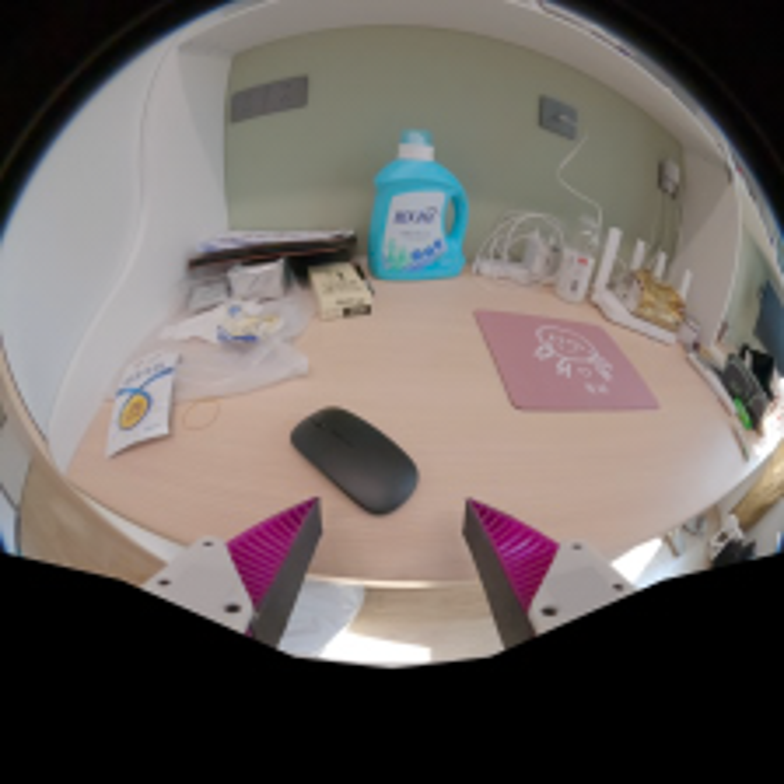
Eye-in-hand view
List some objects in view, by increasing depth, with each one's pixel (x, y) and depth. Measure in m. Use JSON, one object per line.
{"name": "black computer mouse", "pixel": [372, 470], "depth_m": 0.217}
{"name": "white packet", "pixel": [145, 386], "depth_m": 0.271}
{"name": "clear plastic bag", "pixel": [208, 369], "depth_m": 0.307}
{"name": "pink mouse pad", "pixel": [540, 362], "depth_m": 0.360}
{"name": "white packet", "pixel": [215, 292], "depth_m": 0.412}
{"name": "small beige box", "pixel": [337, 288], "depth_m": 0.415}
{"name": "white packet", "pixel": [267, 281], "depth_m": 0.416}
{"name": "blue detergent bottle", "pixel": [407, 239], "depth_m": 0.463}

